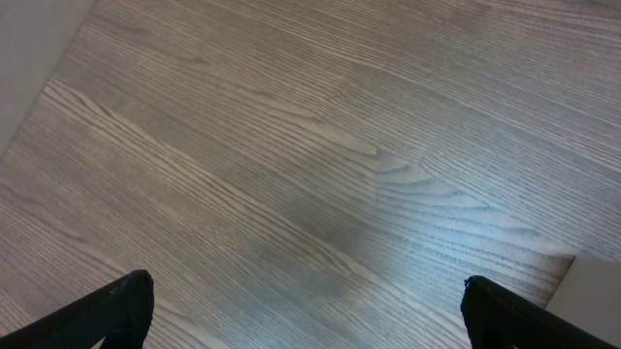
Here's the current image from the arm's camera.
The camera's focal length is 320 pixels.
farther of the point at (470, 317) and the point at (150, 244):
the point at (150, 244)
farther of the point at (597, 302) and the point at (488, 40):
the point at (488, 40)
the point at (357, 26) distance from lens:
39.0 cm
est. distance the point at (470, 317) to the point at (426, 70):
33.3 cm
